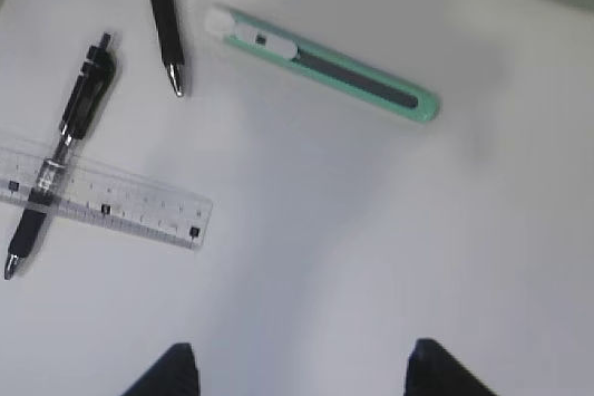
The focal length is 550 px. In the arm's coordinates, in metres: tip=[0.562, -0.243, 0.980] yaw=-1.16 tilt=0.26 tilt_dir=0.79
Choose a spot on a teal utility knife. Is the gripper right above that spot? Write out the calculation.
Teal utility knife: pixel (252, 35)
Going straight down, the gripper lands at: (324, 225)
Error right in the picture ≈ -0.039 m
Error up in the picture ≈ 0.101 m
Picture right, in the arm's axes = (cos(yaw), sin(yaw)) = (cos(-1.16), sin(-1.16)) = (0.399, -0.917)
Picture up, in the arm's axes = (-sin(yaw), cos(yaw)) = (0.917, 0.399)
Move = error right * picture right + error up * picture up = -0.039 * (0.399, -0.917) + 0.101 * (0.917, 0.399) = (0.077, 0.076) m
Target = tip + move = (0.562, -0.243) + (0.077, 0.076) = (0.639, -0.167) m
Length of the move = sqrt(0.077^2 + 0.076^2) = 0.108 m
Lined up (within 0.02 m)? 0.108 >= 0.02, so no
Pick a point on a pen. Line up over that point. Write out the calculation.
Pen: pixel (98, 67)
Going straight down, the gripper lands at: (324, 225)
Error right in the picture ≈ -0.121 m
Error up in the picture ≈ 0.085 m
Picture right, in the arm's axes = (cos(yaw), sin(yaw)) = (cos(-1.16), sin(-1.16)) = (0.399, -0.917)
Picture up, in the arm's axes = (-sin(yaw), cos(yaw)) = (0.917, 0.399)
Move = error right * picture right + error up * picture up = -0.121 * (0.399, -0.917) + 0.085 * (0.917, 0.399) = (0.030, 0.145) m
Target = tip + move = (0.562, -0.243) + (0.030, 0.145) = (0.592, -0.098) m
Length of the move = sqrt(0.030^2 + 0.145^2) = 0.148 m
Lined up before moving (within 0.02 m)? 0.148 >= 0.02, so no
